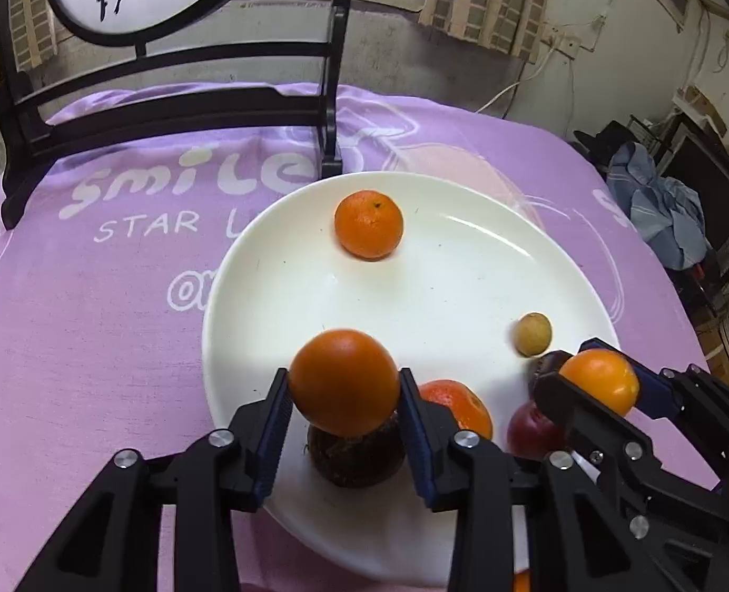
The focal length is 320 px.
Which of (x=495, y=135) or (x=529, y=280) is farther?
(x=495, y=135)

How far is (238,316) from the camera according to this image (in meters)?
0.148

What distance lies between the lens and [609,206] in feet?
1.114

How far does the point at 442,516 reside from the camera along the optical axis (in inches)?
4.89

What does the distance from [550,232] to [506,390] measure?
0.178 m

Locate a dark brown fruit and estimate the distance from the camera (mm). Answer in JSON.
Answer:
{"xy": [356, 457], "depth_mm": 117}

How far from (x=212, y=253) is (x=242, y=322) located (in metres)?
0.069

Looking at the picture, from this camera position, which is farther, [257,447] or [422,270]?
[422,270]

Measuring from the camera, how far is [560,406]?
101 millimetres

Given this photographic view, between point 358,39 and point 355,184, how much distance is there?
76.5 cm

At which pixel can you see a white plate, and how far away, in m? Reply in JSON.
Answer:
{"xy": [453, 289], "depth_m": 0.209}

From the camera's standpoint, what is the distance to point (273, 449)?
82 millimetres

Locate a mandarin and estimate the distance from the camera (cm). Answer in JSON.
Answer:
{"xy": [369, 224], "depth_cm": 19.0}

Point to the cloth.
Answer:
[58, 347]

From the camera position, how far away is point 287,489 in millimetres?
107

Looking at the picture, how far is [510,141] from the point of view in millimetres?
363

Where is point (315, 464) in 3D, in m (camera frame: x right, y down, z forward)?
(-0.019, 0.069, 0.119)

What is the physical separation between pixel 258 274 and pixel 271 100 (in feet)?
0.598

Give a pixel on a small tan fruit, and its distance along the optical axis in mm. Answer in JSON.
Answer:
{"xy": [533, 335], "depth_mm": 175}

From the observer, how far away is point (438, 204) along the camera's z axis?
0.779 ft

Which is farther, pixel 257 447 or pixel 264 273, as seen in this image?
pixel 264 273

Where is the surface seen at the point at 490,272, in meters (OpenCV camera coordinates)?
(0.092, -0.017, 0.224)
